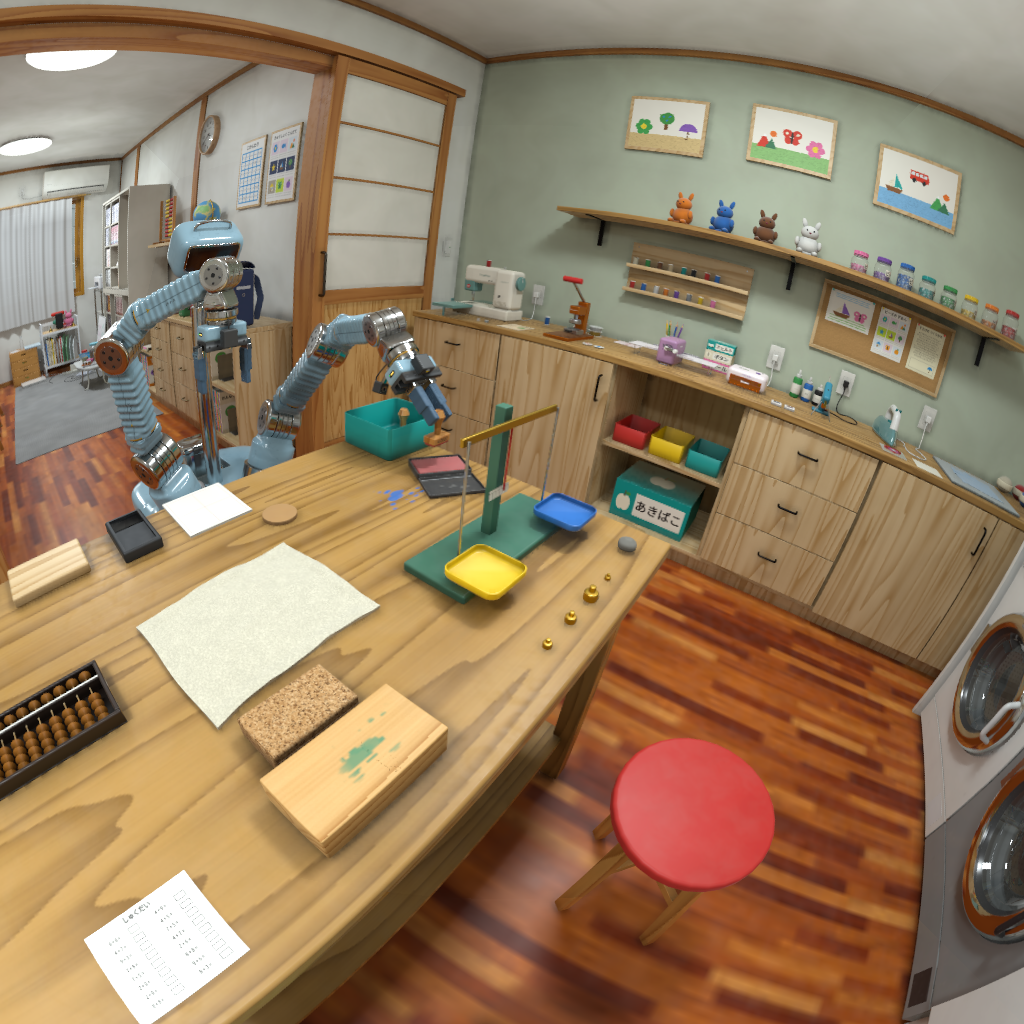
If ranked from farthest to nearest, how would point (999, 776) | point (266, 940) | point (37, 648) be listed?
point (999, 776), point (37, 648), point (266, 940)

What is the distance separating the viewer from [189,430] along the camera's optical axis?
105.54 inches

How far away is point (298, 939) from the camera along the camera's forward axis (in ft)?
0.82

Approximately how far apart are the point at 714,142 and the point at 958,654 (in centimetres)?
236.2

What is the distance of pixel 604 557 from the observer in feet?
2.52

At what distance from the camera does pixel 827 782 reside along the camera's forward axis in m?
1.13

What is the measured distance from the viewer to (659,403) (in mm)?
2335

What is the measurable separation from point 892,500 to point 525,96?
2.67m

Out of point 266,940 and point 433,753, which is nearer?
point 266,940

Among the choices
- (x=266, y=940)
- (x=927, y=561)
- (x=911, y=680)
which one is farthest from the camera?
(x=911, y=680)

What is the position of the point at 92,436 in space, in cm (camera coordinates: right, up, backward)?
(-282.1, 50.8, -244.6)

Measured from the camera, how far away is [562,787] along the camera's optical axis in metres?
1.12

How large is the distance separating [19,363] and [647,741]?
6321 millimetres

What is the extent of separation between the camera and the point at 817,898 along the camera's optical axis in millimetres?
806

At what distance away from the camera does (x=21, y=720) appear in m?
0.30

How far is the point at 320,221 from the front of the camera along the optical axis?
70.29 inches

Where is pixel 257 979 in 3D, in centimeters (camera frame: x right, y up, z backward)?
(-18.7, -34.3, -20.9)

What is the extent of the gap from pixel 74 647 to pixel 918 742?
7.517 ft

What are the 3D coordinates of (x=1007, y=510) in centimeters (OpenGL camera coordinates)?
(185.6, 0.6, -117.9)

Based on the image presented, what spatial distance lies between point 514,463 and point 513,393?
34.2 centimetres

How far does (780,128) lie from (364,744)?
255.5 centimetres

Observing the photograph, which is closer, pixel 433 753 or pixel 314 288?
pixel 433 753

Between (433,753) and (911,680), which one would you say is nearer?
(433,753)
